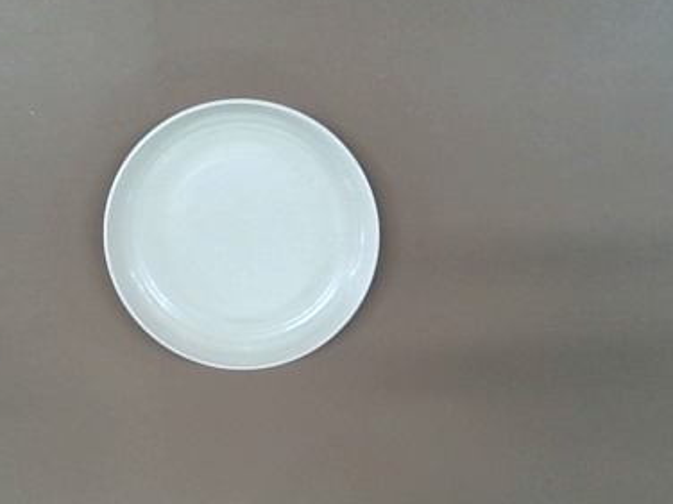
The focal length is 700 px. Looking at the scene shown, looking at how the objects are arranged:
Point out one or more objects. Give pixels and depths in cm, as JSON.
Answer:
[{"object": "beige plate", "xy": [242, 235], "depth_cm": 51.6}]

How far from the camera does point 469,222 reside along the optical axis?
0.531 meters

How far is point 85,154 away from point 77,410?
0.206 meters

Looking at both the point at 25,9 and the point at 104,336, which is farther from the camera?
the point at 104,336

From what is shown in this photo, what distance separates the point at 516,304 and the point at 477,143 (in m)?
0.127

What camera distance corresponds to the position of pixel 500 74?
511 millimetres

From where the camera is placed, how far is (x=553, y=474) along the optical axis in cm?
58.0

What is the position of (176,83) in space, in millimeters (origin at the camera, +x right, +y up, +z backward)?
(-115, 121, -494)

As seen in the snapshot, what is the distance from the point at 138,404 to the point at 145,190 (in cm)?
17.6

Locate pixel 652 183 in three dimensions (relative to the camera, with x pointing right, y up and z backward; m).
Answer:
(0.230, 0.050, -0.537)

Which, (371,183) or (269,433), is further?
(269,433)

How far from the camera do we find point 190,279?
51.9 cm

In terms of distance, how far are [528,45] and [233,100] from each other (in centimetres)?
21.1

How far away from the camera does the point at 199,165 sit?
50.1 cm

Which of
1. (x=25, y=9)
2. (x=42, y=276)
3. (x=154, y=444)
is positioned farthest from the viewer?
(x=154, y=444)

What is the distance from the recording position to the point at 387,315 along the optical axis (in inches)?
21.31

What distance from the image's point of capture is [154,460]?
553mm

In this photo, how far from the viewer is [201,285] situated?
0.521 m
